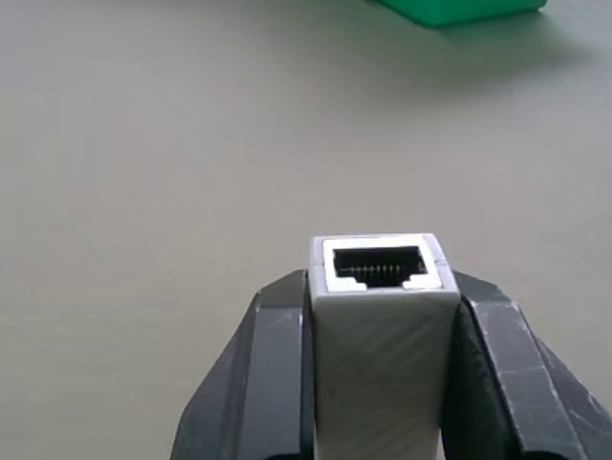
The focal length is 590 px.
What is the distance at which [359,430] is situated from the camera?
89 mm

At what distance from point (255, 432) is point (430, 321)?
30 mm

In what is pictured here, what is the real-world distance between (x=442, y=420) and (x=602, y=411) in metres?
0.027

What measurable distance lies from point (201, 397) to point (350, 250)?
0.032 m

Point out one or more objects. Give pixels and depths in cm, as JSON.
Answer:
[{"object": "white coupler", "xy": [382, 348], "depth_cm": 8.1}]

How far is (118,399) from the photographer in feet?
0.337

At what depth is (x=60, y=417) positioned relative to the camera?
99 millimetres

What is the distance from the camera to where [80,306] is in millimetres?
118

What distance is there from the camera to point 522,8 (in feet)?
0.986

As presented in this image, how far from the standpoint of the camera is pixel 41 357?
0.108 meters

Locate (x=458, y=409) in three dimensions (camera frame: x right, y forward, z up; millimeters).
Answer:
(20, 77, -24)

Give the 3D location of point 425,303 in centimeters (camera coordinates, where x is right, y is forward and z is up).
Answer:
(1.6, 7.9, -1.0)

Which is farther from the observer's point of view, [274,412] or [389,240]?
[389,240]

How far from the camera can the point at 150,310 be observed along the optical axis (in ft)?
0.389

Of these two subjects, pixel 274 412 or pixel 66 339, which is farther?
pixel 66 339

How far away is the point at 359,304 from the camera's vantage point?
0.079 m
